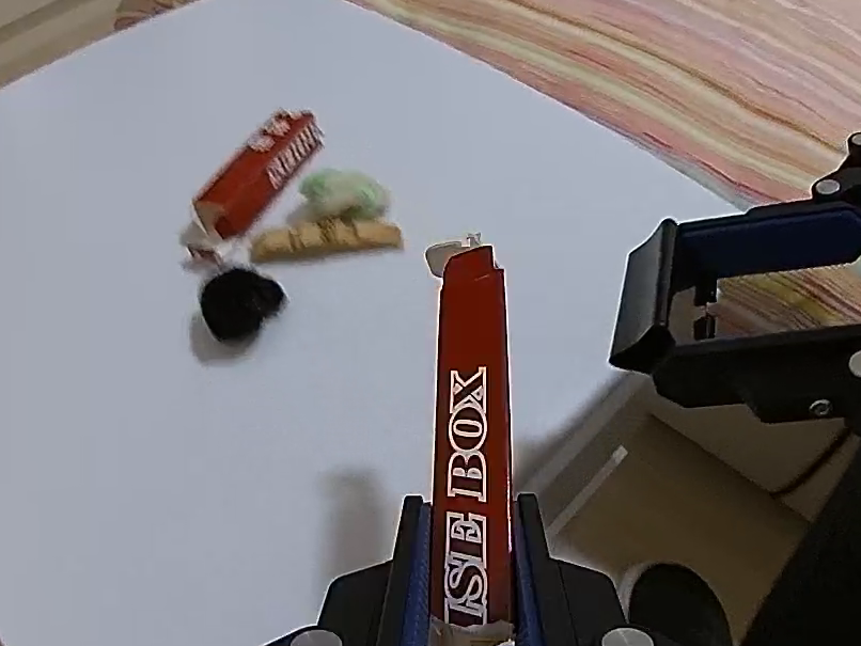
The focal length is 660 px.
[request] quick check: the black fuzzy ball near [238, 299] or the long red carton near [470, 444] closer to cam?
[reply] The long red carton.
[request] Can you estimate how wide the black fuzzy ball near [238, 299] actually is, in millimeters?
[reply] Roughly 26 mm.
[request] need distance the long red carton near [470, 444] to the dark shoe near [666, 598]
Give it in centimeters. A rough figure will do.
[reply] Roughly 58 cm.
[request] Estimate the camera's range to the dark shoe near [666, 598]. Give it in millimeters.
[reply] Roughly 624 mm.
